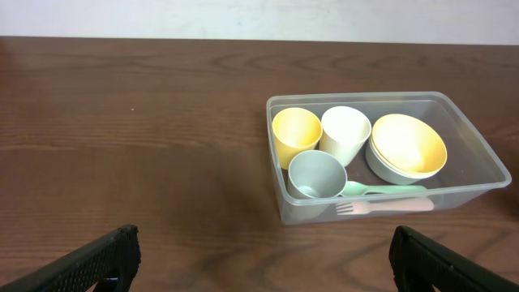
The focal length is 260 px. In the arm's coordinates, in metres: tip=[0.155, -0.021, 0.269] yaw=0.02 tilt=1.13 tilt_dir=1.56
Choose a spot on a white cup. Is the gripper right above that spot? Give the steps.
White cup: at (346, 125)
Where the gripper would land: below the picture
Error right in the picture ≈ 0.150 m
Error up in the picture ≈ 0.252 m
Picture right, in the arm's axes = (cos(yaw), sin(yaw)) = (cos(0.02), sin(0.02)) = (1.000, 0.020)
Picture up, in the arm's axes = (-sin(yaw), cos(yaw)) = (-0.020, 1.000)
Move = error right · picture right + error up · picture up = 0.150 · (1.000, 0.020) + 0.252 · (-0.020, 1.000) = (0.145, 0.255) m
New position = tip + move = (0.155, -0.021) + (0.145, 0.255) = (0.300, 0.234) m
Length of the move = √(0.145² + 0.255²) = 0.293 m
Lined up (within 0.02 m)? 0.293 ≥ 0.02, so no
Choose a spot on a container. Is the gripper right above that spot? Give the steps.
Container: at (474, 173)
Where the gripper would land: below the picture
Error right in the picture ≈ 0.332 m
Error up in the picture ≈ 0.175 m
Picture right, in the arm's axes = (cos(yaw), sin(yaw)) = (cos(0.02), sin(0.02)) = (1.000, 0.020)
Picture up, in the arm's axes = (-sin(yaw), cos(yaw)) = (-0.020, 1.000)
Move = error right · picture right + error up · picture up = 0.332 · (1.000, 0.020) + 0.175 · (-0.020, 1.000) = (0.329, 0.182) m
New position = tip + move = (0.155, -0.021) + (0.329, 0.182) = (0.484, 0.161) m
Length of the move = √(0.329² + 0.182²) = 0.376 m
Lined up (within 0.02 m)? 0.376 ≥ 0.02, so no
